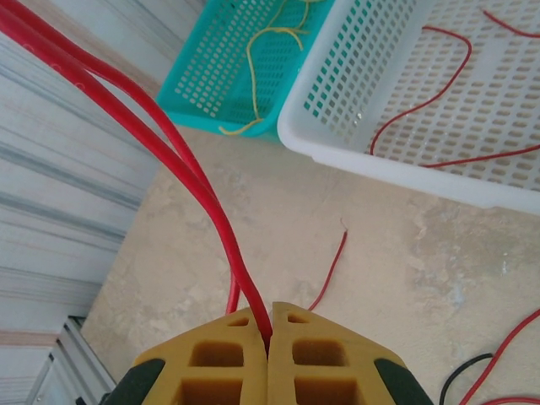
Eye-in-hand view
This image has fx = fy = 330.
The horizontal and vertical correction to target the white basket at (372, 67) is 11.4 centimetres right and 3.8 centimetres up.
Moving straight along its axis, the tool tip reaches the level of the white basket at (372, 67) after 33.8 centimetres.
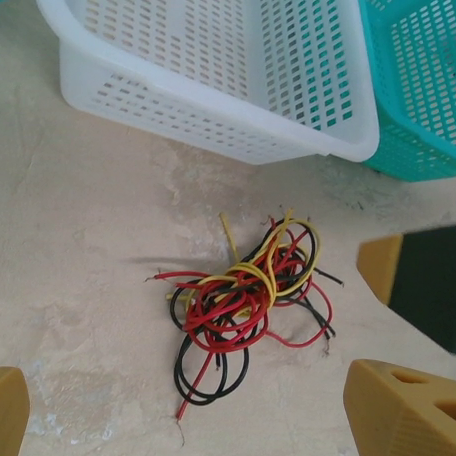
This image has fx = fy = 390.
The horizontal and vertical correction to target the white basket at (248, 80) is 6.8 centimetres right and 4.2 centimetres up.
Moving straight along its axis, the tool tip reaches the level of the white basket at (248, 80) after 36.2 centimetres.
